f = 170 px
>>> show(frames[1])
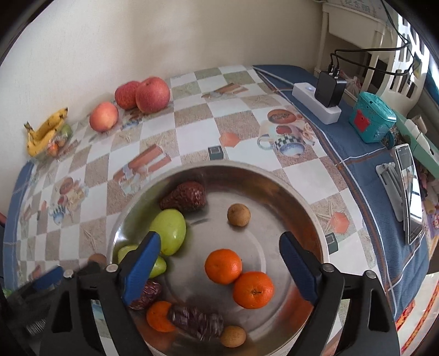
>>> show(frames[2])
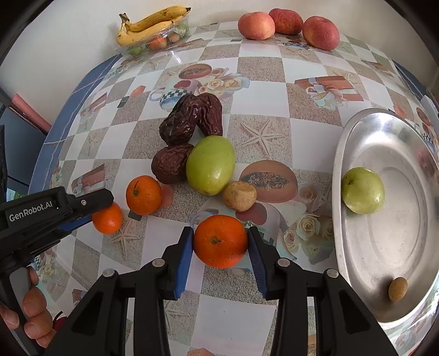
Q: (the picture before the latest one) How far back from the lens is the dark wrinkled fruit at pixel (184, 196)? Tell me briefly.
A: Depth: 173 mm.
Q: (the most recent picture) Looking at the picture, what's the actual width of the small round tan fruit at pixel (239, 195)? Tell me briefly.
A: I'd say 24 mm.
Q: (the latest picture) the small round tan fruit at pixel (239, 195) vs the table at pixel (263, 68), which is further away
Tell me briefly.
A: The table lies farther out.
